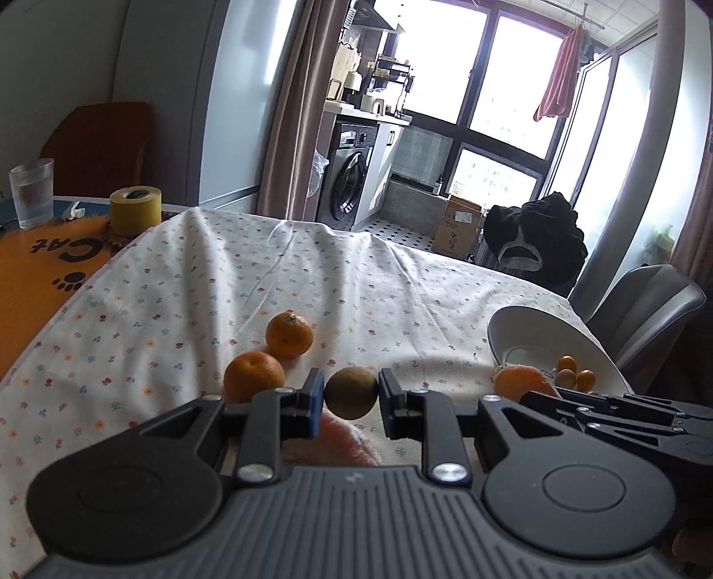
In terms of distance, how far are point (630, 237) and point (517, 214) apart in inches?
19.83

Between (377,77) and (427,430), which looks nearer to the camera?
(427,430)

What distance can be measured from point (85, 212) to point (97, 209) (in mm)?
25

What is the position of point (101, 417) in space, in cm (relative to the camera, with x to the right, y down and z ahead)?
(-17.5, 8.4, 17.0)

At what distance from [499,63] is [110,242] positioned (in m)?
2.895

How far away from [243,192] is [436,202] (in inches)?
76.25

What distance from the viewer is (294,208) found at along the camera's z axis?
1323 mm

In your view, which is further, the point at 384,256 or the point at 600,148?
the point at 600,148

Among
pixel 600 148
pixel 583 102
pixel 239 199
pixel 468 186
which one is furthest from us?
pixel 468 186

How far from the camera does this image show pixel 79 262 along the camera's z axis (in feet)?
0.986

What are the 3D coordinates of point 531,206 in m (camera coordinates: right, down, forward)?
(0.712, -0.362, 1.153)

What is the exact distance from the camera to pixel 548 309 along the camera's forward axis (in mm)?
491

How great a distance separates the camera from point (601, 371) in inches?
12.68

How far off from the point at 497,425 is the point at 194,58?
3.362 feet

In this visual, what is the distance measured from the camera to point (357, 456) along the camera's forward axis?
19.6cm

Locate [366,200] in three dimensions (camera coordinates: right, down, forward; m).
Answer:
(0.104, -0.718, 2.378)

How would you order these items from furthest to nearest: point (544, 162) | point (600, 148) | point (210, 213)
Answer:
1. point (544, 162)
2. point (600, 148)
3. point (210, 213)

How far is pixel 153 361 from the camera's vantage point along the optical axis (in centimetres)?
22.6

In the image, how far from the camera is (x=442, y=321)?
379 mm

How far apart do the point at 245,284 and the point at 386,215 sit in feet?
8.689

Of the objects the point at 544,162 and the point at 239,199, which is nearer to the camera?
the point at 239,199

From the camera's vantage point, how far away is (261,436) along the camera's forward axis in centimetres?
7.4

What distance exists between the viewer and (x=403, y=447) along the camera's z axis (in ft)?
0.738
